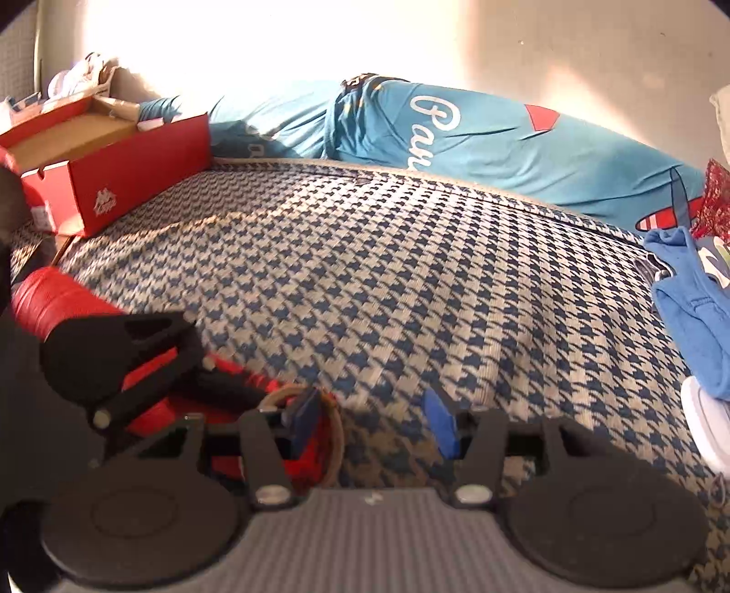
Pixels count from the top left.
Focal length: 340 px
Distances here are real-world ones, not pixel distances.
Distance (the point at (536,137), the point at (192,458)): 60 centimeters
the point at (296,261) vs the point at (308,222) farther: The point at (308,222)
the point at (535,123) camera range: 45 centimeters
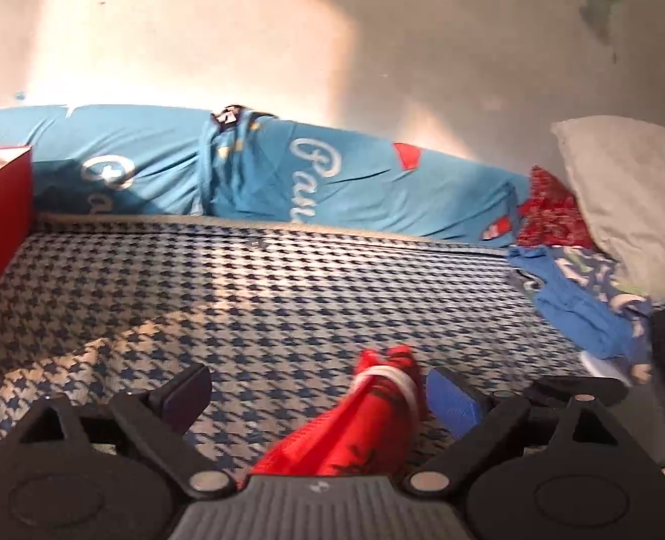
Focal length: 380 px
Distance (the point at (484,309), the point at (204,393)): 46 centimeters
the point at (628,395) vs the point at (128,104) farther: The point at (128,104)
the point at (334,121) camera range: 61 centimeters
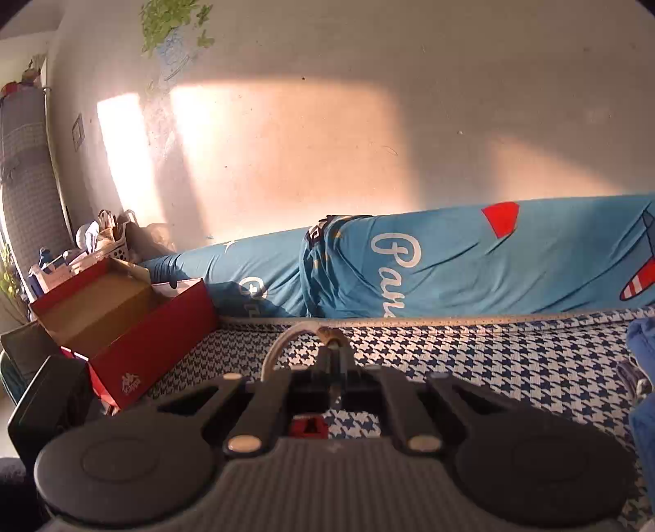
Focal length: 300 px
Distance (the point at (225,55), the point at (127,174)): 68 centimeters
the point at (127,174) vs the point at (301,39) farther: The point at (127,174)
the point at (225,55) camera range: 55 centimeters
